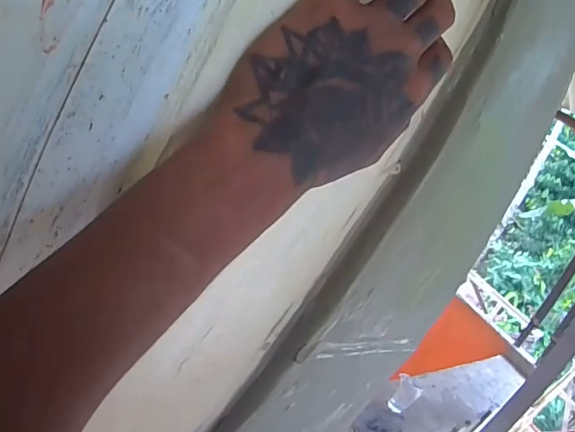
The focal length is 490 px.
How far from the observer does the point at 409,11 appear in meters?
0.23

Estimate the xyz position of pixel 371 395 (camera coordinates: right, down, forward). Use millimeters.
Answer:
(117, 236, 614)

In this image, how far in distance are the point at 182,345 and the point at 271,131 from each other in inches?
7.53

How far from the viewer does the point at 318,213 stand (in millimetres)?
341

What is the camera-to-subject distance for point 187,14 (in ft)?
0.67

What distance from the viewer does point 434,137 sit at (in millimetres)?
360

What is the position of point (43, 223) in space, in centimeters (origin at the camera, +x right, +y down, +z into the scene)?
(-11.7, 0.5, 21.7)

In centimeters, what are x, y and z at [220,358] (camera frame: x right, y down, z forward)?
(-4.9, 11.1, 37.1)

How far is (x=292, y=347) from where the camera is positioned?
0.41m

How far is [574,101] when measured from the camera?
3216 millimetres

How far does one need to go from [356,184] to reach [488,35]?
16.1cm

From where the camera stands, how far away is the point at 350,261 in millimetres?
392

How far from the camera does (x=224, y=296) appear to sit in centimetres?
33.2

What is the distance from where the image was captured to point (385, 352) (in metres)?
0.55
